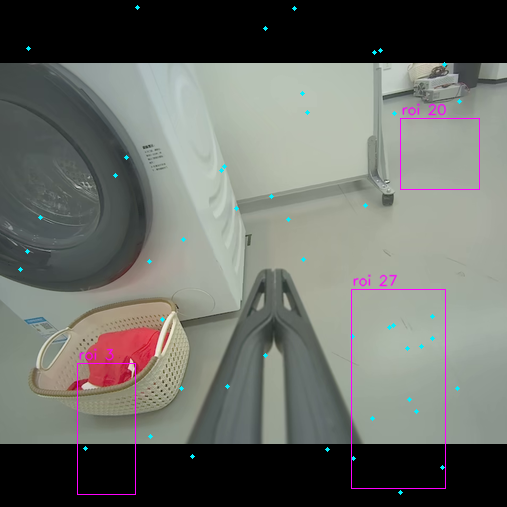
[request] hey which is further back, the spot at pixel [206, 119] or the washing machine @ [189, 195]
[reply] the spot at pixel [206, 119]
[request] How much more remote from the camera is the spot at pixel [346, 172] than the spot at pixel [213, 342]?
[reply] approx. 46.5 cm
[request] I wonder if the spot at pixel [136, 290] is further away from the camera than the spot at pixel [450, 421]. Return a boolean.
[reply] true
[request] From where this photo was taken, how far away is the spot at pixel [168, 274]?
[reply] approx. 60.9 cm
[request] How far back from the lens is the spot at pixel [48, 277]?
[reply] approx. 58.8 cm
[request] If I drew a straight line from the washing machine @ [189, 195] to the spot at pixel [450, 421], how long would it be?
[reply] approx. 60.2 cm
